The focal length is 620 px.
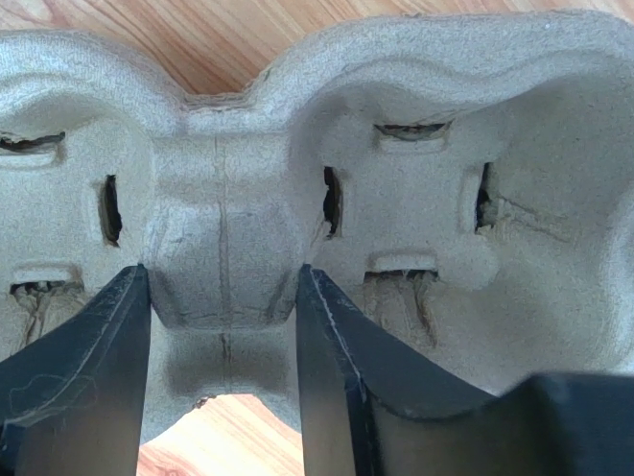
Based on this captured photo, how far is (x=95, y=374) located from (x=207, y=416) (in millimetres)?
164

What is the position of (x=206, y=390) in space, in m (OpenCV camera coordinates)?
(-0.028, 0.038, 0.152)

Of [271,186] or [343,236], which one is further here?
[343,236]

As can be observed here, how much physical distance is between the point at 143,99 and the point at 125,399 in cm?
6.1

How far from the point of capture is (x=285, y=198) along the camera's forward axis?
0.135 meters

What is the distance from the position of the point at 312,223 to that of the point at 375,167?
0.109 feet

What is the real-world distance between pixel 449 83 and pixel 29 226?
12.2 cm

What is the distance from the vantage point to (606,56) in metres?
0.137

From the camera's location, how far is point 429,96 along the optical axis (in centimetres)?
13.9

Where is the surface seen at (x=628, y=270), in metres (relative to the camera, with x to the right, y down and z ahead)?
(0.069, 0.007, 0.152)

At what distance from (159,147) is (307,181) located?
0.127ft

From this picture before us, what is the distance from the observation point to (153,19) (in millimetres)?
180

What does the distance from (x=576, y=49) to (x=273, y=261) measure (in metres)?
0.077

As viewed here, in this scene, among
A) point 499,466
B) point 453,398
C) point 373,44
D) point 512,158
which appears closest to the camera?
point 499,466

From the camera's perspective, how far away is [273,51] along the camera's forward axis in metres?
0.190

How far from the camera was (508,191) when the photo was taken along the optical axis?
0.180m

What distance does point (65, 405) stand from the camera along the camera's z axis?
6.9 centimetres

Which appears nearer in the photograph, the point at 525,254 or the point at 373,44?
the point at 373,44

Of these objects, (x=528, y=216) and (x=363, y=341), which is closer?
(x=363, y=341)

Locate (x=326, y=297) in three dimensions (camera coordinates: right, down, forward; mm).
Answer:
(1, 12, 122)

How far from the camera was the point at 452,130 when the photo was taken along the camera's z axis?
17.7cm

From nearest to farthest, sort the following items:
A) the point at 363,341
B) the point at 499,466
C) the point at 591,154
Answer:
the point at 499,466
the point at 363,341
the point at 591,154

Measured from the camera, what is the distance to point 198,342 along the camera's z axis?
14.7cm
